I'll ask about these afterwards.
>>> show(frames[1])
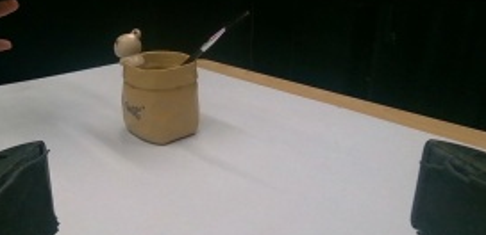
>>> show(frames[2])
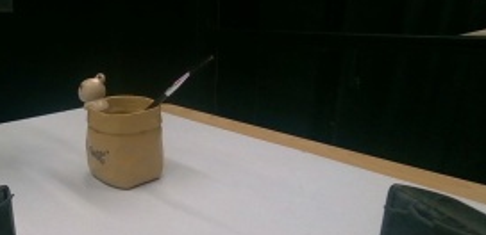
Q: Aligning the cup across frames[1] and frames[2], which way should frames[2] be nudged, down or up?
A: up
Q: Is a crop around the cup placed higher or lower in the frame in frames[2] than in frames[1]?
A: lower
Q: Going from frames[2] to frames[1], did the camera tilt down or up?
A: down
